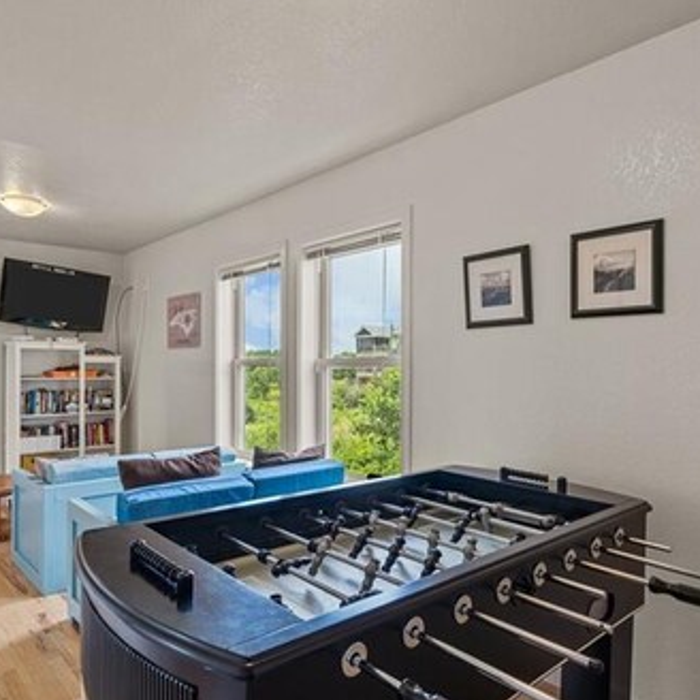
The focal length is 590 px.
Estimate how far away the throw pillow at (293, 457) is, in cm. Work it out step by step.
Endpoints: (252, 458), (325, 454)
Actual size: about 38.8 cm
Size in the image = sqrt((325 - 252)^2 + (458 - 454)^2) = 73 px
Depth = focal length * actual size / size in the image = 590 * 38.8 / 73 = 313.6 cm
